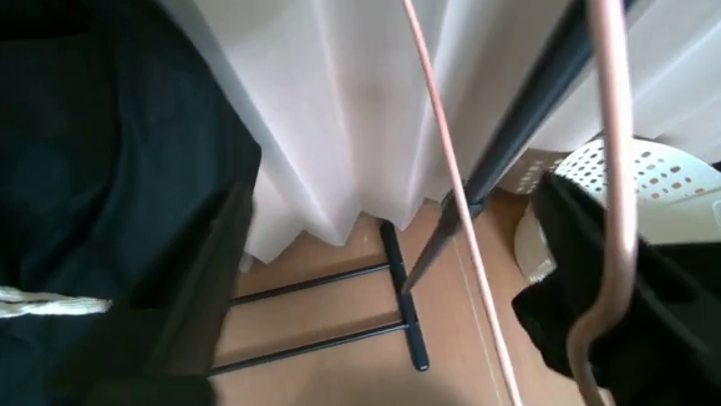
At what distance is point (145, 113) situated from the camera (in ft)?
1.218

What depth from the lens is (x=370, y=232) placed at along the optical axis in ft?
3.832

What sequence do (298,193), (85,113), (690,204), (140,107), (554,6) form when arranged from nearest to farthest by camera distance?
(85,113) < (140,107) < (554,6) < (298,193) < (690,204)

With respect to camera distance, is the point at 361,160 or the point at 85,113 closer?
the point at 85,113

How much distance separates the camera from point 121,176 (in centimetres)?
37.2

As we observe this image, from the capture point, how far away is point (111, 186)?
365 mm

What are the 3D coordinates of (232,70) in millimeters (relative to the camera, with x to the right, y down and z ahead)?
(-119, -123, 376)

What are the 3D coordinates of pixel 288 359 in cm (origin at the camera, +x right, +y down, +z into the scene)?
(-18.7, 40.2, 104.9)

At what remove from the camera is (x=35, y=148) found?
267 millimetres

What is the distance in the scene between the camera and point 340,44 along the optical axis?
1.636 ft

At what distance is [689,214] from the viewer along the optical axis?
0.911 metres

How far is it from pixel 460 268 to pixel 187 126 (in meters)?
0.879

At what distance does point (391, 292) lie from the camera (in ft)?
3.619

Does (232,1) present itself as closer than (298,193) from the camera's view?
Yes

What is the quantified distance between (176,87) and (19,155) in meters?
0.151

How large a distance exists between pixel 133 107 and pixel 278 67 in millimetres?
147

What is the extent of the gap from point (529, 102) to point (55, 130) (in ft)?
0.974

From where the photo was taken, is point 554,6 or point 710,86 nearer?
point 554,6

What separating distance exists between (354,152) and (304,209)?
0.176 metres

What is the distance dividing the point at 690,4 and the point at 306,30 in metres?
0.464

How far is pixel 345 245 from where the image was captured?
3.789ft

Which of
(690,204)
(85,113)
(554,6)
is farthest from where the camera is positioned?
(690,204)

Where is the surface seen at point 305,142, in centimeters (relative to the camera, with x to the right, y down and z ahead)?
(-7.8, -8.7, 57.9)
